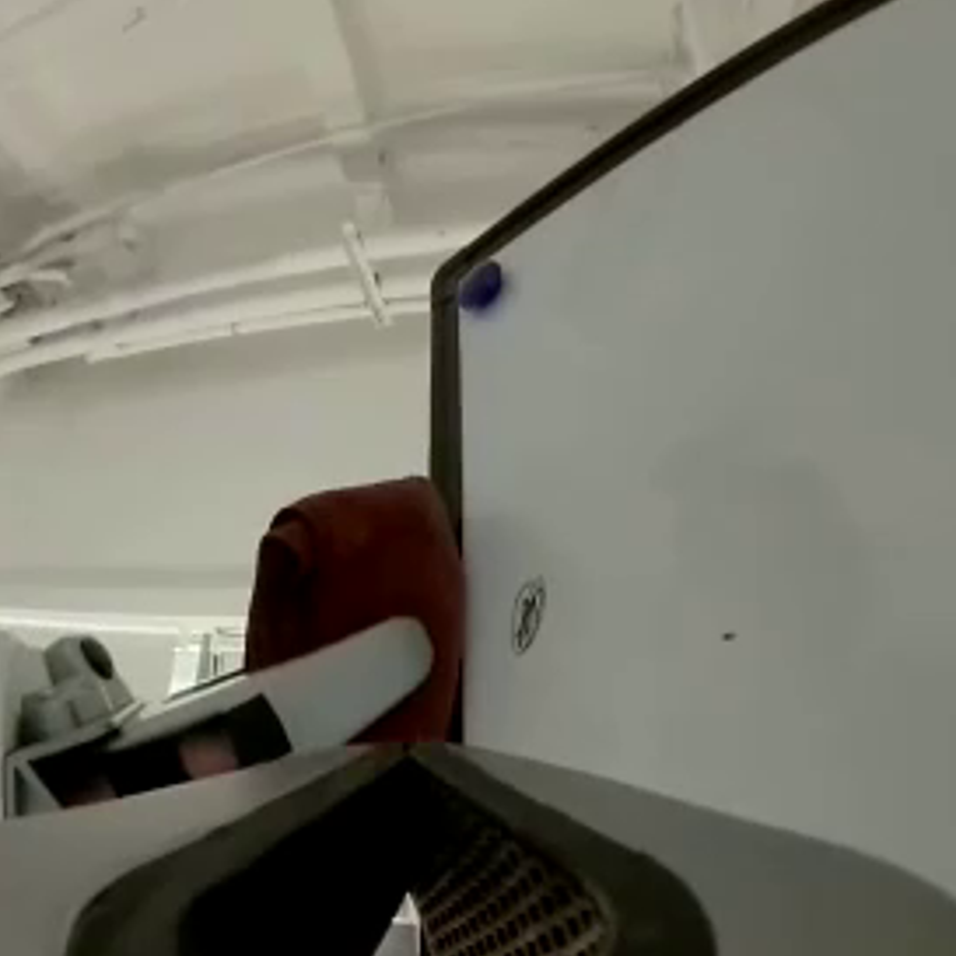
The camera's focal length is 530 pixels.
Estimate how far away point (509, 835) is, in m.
0.074
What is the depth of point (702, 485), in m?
0.150
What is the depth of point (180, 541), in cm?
170.6
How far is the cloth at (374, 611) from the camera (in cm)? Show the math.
Real span: about 7.7 cm
Opposite edges: (250, 611), (463, 611)
Apparent span = 463 - 250 = 213 px
Distance = focal length * real span / apparent span = 530 * 7.7 / 213 = 19.2 cm
